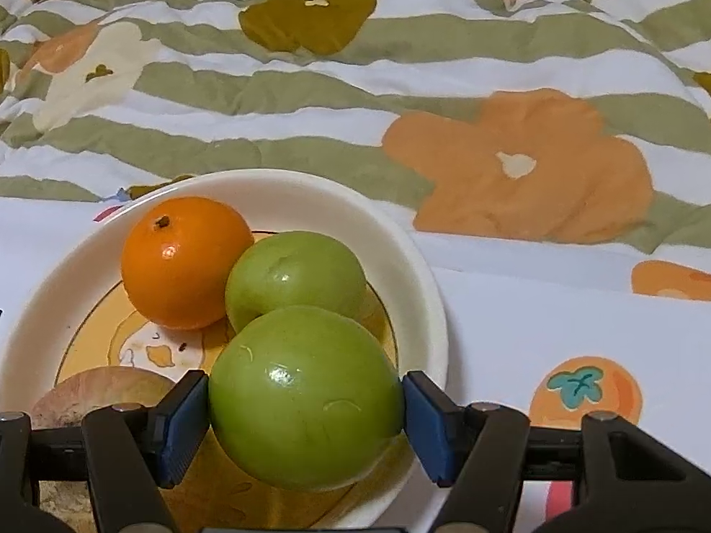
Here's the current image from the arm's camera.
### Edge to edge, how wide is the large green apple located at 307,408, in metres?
The large green apple located at 307,408: about 0.047 metres.

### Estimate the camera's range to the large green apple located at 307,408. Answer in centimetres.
Approximately 11.8 centimetres.

